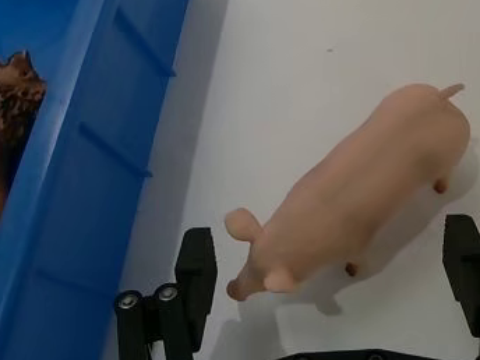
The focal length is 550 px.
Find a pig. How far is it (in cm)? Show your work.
Pixel: (409, 144)
Opposite edges: (228, 291), (463, 116)
Size in the image = √((463 − 228)² + (291 − 116)²) = 293 px
Real size ≈ 9.6 cm
Distance = focal length × real size / size in the image = 550 × 9.6 / 293 = 18.0 cm
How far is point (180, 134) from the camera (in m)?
0.24
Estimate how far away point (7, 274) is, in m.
0.14
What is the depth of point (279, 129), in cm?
23.1
